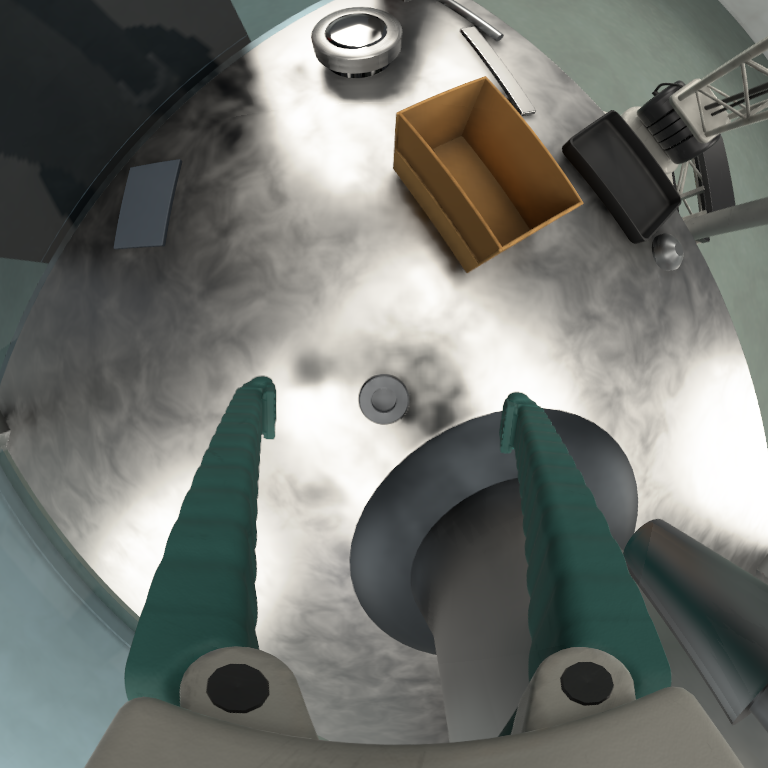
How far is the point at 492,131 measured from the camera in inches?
11.50

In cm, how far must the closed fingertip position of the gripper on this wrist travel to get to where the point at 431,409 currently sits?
11.2

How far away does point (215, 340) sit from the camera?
0.390 meters

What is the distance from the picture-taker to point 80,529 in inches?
17.25

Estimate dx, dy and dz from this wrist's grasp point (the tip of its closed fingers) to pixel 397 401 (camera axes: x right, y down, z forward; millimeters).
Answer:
(10, -4, 86)

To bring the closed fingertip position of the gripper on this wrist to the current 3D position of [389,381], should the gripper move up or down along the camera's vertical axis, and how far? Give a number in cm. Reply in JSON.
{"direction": "up", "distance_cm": 2.6}

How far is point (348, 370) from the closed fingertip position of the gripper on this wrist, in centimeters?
11.0

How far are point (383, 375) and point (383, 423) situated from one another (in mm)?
53

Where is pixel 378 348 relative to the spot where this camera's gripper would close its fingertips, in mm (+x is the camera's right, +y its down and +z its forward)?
(-11, -62, 90)

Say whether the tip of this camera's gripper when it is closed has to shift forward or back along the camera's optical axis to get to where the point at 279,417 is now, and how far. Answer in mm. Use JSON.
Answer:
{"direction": "forward", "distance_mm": 102}

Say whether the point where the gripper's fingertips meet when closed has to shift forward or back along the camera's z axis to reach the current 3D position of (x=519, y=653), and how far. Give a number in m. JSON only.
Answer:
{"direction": "back", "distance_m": 0.111}

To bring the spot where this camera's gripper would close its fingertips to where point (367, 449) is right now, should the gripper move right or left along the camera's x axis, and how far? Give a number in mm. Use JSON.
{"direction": "left", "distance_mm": 24}

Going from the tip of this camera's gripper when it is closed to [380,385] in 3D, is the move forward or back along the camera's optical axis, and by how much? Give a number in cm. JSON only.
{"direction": "forward", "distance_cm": 8.3}

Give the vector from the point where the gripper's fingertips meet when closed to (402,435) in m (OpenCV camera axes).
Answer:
(0.016, 0.036, 0.105)

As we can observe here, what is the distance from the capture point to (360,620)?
0.453 metres

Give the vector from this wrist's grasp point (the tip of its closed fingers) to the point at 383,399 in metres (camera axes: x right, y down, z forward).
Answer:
(-0.005, -0.006, 0.098)

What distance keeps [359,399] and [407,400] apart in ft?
0.171

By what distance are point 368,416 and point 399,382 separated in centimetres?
5.0

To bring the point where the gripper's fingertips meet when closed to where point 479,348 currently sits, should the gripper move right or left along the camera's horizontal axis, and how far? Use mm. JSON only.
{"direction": "right", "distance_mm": 103}

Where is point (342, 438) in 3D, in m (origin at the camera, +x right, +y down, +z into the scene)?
(-0.048, 0.063, 0.408)
